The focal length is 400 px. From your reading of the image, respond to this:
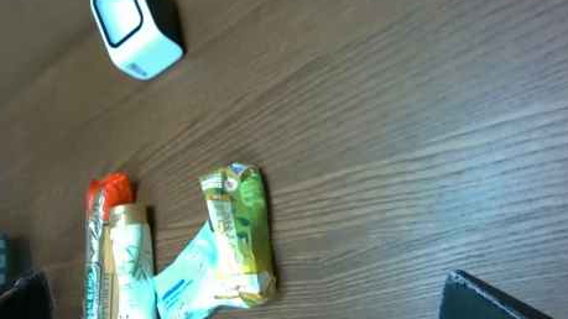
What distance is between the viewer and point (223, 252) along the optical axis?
1.214ft

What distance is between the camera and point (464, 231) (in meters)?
0.32

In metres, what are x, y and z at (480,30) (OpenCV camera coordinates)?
(0.159, -0.105, 0.337)

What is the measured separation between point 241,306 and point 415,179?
19.4 centimetres

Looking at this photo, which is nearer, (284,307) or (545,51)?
(545,51)

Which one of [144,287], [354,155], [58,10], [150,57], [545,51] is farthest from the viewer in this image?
[58,10]

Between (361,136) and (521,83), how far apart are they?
0.13 meters

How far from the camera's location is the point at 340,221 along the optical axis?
375mm

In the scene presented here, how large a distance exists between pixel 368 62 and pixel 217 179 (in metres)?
0.18

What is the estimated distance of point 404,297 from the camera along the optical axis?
0.34 m

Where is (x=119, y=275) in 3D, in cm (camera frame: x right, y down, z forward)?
(-19.3, 13.5, 45.6)

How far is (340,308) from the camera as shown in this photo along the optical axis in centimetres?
36.3

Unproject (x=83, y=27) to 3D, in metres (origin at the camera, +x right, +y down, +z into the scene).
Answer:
(-0.351, -0.231, 0.660)

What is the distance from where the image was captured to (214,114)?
47.8cm

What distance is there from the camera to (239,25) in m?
0.48

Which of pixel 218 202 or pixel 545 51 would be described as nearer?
pixel 545 51

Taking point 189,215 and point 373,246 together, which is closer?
point 373,246

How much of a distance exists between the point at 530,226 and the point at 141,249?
0.39 m

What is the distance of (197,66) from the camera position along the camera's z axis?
50.7 cm

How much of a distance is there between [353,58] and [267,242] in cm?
19.8

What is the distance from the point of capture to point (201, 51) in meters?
0.51

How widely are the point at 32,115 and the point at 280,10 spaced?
0.57 metres

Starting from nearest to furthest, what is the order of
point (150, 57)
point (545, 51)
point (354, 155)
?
point (545, 51) < point (354, 155) < point (150, 57)
